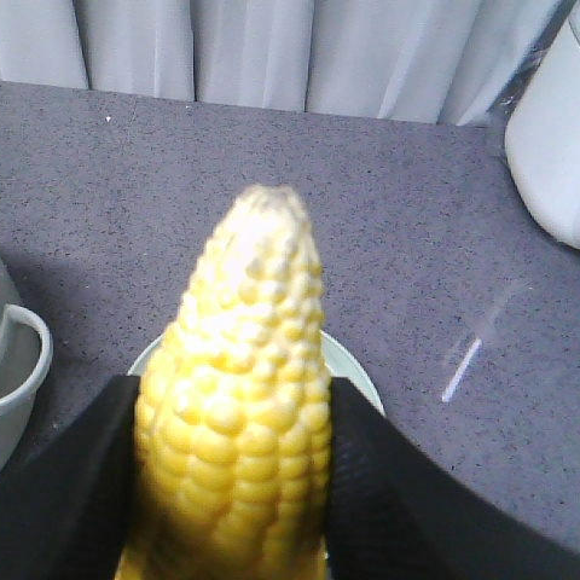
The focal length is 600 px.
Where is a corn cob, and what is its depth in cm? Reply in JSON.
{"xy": [238, 363], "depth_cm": 10.0}
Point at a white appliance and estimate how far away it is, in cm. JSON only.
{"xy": [568, 127], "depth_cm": 52.4}
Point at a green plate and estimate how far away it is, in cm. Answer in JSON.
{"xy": [346, 367], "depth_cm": 46.3}
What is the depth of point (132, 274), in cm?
53.8
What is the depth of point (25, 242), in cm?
55.5
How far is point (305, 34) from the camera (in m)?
0.620
